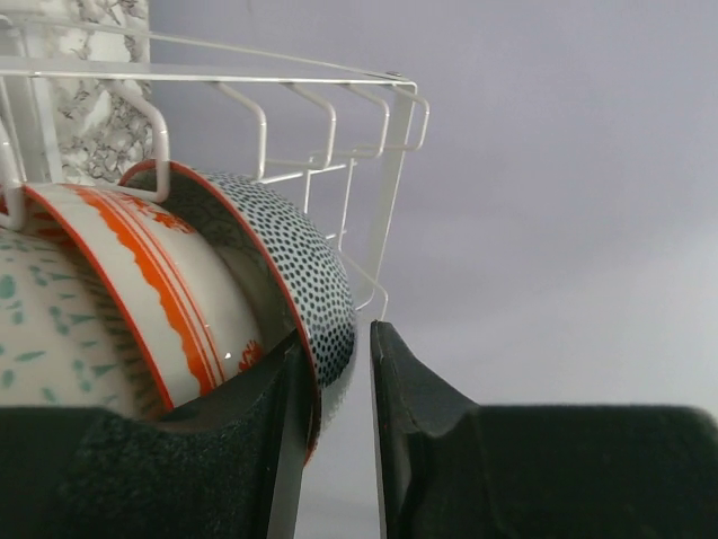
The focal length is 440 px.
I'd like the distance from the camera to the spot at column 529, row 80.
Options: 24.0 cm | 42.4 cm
42.4 cm
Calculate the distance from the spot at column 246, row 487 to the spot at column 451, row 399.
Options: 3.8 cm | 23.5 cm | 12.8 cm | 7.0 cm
3.8 cm
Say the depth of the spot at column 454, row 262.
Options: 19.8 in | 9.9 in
19.8 in
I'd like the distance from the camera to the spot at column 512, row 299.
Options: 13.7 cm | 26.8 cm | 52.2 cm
52.2 cm
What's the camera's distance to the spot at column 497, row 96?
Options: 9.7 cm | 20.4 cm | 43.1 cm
43.1 cm
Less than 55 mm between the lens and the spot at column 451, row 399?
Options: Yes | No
No
